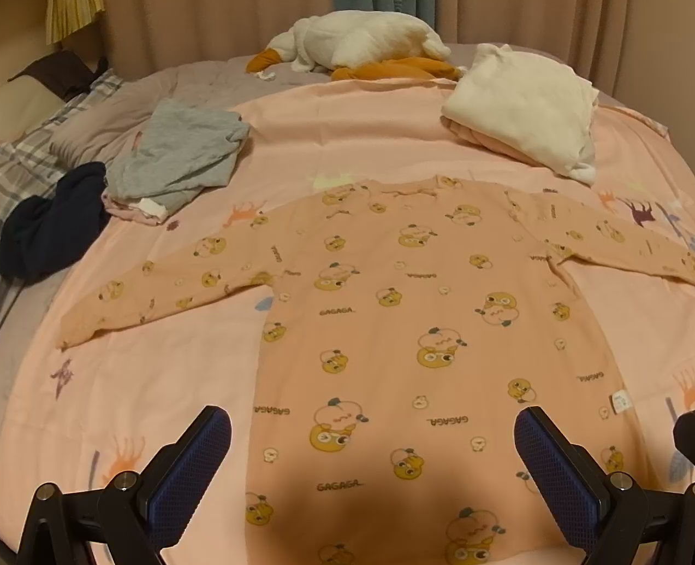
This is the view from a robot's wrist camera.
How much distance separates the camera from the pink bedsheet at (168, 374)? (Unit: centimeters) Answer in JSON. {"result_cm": 29.3}
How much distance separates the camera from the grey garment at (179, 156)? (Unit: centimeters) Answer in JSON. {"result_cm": 51.2}
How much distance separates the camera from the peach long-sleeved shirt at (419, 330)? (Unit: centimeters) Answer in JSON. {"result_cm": 30.1}
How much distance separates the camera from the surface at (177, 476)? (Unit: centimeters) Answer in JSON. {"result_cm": 6.8}
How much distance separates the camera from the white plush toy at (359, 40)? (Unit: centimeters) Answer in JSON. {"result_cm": 63.4}
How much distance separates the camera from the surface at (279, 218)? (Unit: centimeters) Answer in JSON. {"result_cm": 44.1}
